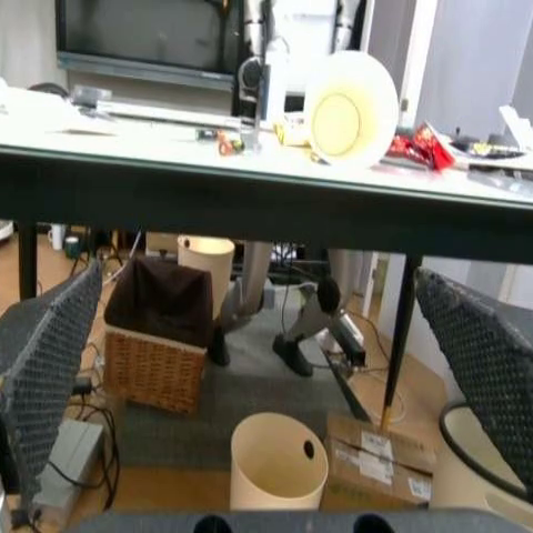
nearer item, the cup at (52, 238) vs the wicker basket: the wicker basket
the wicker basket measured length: 0.3 m
